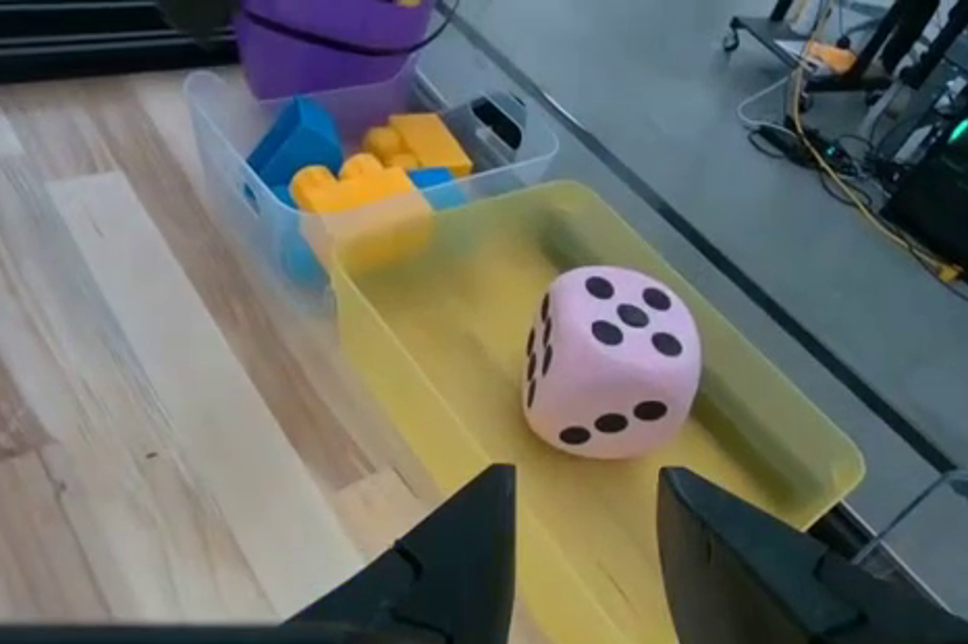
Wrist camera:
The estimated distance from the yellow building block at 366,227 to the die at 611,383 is one hundred fifty-four millimetres.
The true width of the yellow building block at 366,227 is sixty-seven millimetres.
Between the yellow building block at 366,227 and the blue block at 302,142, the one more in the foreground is the yellow building block.
